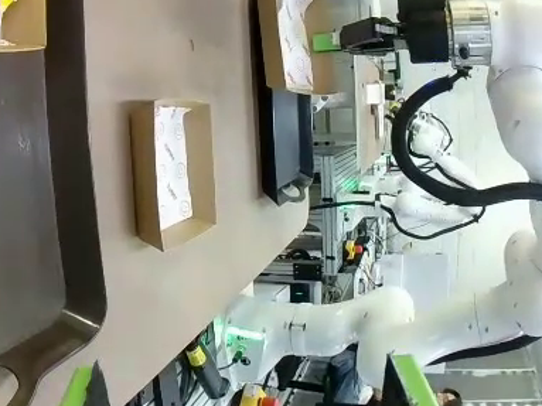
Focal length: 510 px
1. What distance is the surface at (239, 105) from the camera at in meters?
0.744
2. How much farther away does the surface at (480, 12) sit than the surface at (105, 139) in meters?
0.120
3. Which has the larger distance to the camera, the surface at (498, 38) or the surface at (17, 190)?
surface at (498, 38)
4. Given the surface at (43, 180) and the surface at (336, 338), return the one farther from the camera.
surface at (336, 338)
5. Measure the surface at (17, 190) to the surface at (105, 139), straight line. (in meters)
0.120
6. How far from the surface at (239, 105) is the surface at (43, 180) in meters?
0.432
